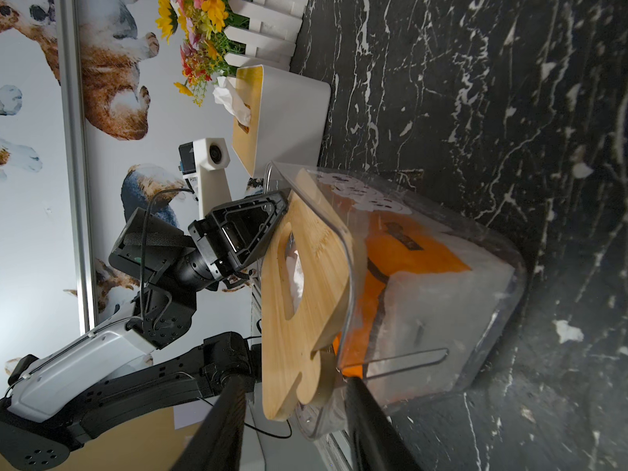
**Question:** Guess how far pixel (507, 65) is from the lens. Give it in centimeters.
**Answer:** 16.6 centimeters.

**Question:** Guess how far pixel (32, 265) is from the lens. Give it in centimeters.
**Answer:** 55.4 centimeters.

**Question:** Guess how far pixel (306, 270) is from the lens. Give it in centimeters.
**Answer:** 16.4 centimeters.

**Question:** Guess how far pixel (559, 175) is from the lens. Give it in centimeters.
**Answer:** 14.4 centimeters.

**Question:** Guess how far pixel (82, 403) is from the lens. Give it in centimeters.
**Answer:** 37.2 centimeters.

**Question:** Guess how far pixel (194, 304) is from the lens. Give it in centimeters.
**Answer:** 35.8 centimeters.

